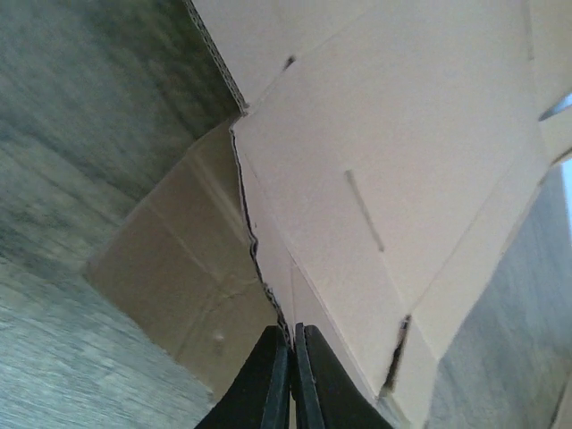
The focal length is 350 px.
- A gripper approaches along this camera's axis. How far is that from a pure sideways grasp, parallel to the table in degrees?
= 52
